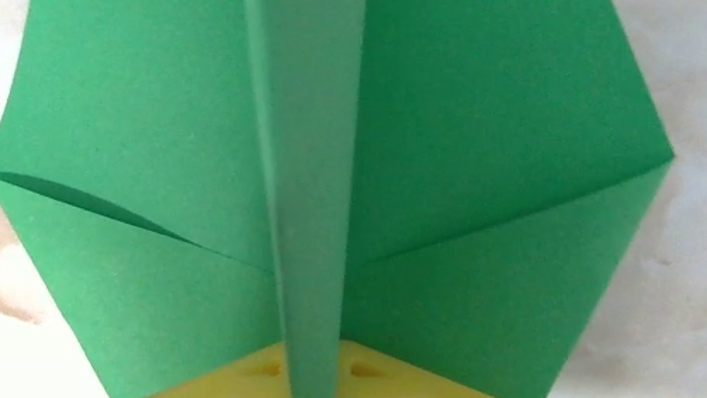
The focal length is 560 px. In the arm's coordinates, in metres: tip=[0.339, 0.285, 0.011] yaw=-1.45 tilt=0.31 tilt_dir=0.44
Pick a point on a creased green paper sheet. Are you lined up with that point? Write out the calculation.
Creased green paper sheet: pixel (388, 82)
Where the gripper would land: (318, 366)
Gap right in the picture ≈ 0.011 m
Gap up in the picture ≈ 0.047 m
Picture right, in the arm's axes = (cos(yaw), sin(yaw)) = (cos(-1.45), sin(-1.45)) = (0.121, -0.993)
Picture up, in the arm's axes = (-sin(yaw), cos(yaw)) = (0.993, 0.121)
Move = gap right * picture right + gap up * picture up = 0.011 * (0.121, -0.993) + 0.047 * (0.993, 0.121) = (0.048, -0.005) m
Goal = tip + move = (0.339, 0.285) + (0.048, -0.005) = (0.387, 0.280) m
Distance to move = sqrt(0.048^2 + (-0.005)^2) = 0.048 m
Lined up (within 0.02 m)? 0.048 >= 0.02, so no
